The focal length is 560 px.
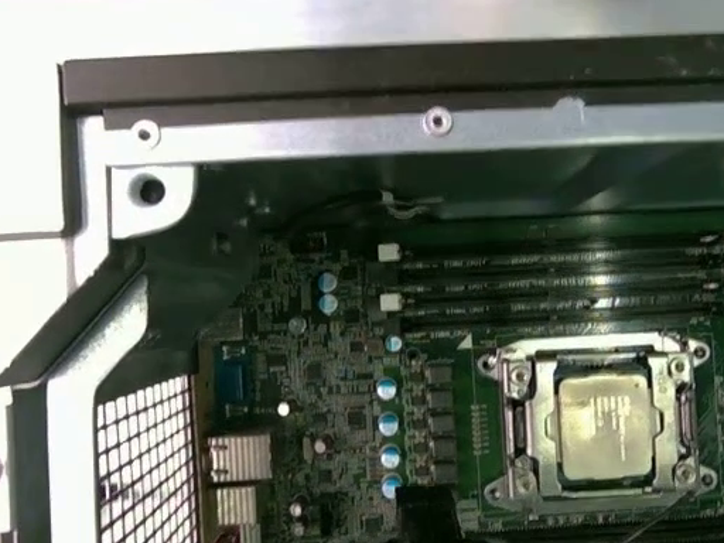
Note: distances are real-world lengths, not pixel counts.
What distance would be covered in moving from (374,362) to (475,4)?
170 millimetres

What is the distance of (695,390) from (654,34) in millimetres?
192

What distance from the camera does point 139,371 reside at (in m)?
0.165

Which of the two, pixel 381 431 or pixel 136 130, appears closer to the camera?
pixel 136 130

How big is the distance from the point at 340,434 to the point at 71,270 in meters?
0.164

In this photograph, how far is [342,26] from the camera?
0.096 metres

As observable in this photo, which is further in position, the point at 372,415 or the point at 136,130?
the point at 372,415

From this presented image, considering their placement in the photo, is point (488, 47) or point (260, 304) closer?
point (488, 47)

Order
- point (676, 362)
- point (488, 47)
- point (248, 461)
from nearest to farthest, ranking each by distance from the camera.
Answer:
point (488, 47)
point (248, 461)
point (676, 362)

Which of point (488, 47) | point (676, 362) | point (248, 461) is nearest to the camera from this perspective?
point (488, 47)

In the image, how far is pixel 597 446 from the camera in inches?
9.01

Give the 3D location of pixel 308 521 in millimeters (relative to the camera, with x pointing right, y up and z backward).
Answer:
(-22, -106, -236)

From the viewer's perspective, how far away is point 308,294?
24.5cm

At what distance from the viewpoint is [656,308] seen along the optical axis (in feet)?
0.775

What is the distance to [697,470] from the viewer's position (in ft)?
0.753

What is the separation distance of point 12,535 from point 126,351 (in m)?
0.043

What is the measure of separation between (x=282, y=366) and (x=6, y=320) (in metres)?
0.150

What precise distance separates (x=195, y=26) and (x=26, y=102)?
0.031 metres

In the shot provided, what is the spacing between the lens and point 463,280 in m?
0.241

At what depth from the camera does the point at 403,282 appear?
23.8 cm

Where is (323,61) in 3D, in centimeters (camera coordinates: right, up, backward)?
(-0.6, 3.5, -9.5)

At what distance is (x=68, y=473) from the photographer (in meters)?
0.109

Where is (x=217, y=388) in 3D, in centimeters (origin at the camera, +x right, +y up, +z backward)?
(-5.9, -4.8, -23.1)
